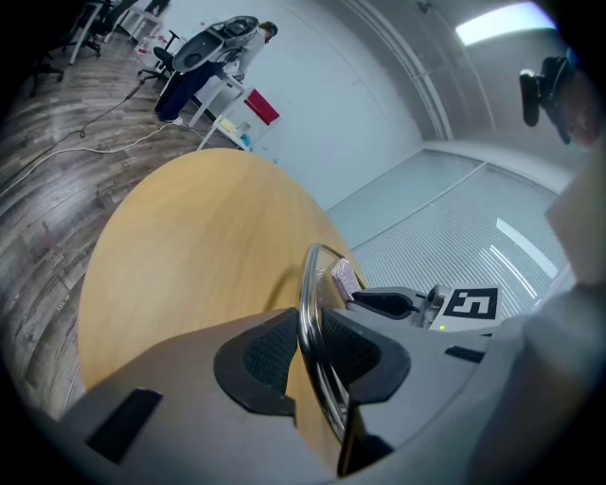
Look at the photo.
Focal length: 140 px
- depth at the spot at x=204, y=265: 10.7 centimetres
- distance from the spot at x=204, y=265 to the spot at x=319, y=171: 225.2 centimetres
- farther object (the spot at x=265, y=278 | the spot at x=238, y=189): The spot at x=238, y=189
- distance camera to the spot at x=402, y=244: 96.4 centimetres
- depth order the spot at x=240, y=268 vs the spot at x=319, y=171 - farther: The spot at x=319, y=171
- measured distance the spot at x=238, y=189 to the spot at x=402, y=244: 114.4 centimetres
